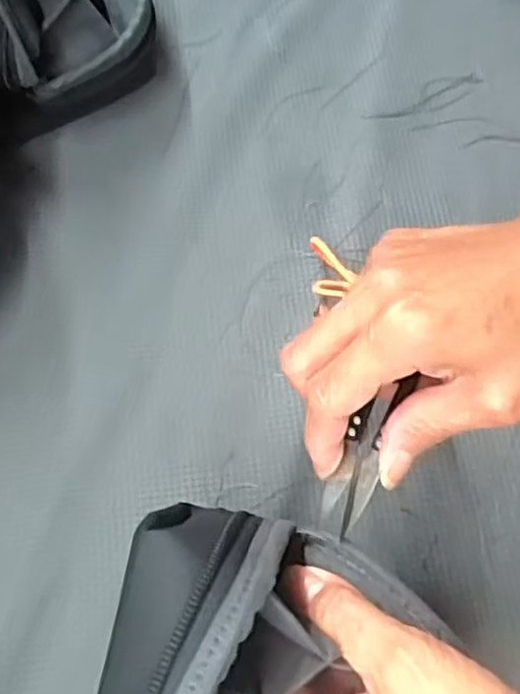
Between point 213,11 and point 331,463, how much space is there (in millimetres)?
316

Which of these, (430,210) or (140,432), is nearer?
(140,432)

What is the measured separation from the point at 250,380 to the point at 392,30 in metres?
0.248

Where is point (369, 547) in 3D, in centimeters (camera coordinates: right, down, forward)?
(5.2, 9.5, 35.2)

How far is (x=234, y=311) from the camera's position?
0.374 meters

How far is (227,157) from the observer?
402mm

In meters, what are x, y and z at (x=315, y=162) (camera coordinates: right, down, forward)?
(0.033, -0.109, 0.410)

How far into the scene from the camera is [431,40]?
43.9 centimetres

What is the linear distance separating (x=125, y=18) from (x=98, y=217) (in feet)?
0.422

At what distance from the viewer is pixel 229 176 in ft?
1.308

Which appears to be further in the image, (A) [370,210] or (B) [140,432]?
(A) [370,210]

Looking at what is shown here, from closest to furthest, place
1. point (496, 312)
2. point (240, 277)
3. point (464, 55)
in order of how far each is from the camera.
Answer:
point (496, 312) → point (240, 277) → point (464, 55)

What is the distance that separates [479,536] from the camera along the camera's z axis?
1.178 ft

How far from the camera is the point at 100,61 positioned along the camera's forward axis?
36.4 cm

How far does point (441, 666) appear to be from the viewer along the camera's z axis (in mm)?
219

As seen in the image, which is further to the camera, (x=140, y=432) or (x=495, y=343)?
(x=140, y=432)

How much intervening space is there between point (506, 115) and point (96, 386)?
0.955ft

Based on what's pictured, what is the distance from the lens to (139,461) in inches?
13.88

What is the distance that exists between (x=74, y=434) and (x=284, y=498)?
0.108 m

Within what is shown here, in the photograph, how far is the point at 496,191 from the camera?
1.343 ft

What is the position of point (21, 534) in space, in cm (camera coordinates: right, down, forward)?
(-11.6, 9.0, 34.3)

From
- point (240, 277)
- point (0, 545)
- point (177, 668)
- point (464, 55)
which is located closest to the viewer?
point (177, 668)

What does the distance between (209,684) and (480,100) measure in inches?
14.32
